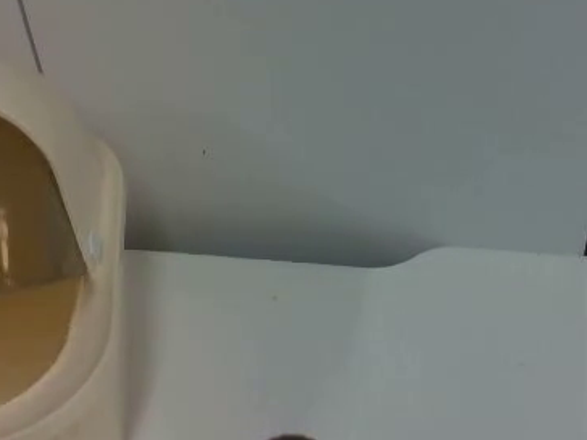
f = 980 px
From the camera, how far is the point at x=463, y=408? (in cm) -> 64.9 centimetres
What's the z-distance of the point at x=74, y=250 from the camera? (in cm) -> 55.3 centimetres
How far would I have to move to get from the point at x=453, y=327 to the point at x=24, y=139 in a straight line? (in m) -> 0.335 metres
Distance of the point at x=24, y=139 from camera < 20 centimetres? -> nope
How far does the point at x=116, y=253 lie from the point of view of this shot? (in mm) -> 581 millimetres
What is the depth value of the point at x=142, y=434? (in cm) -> 64.9 centimetres
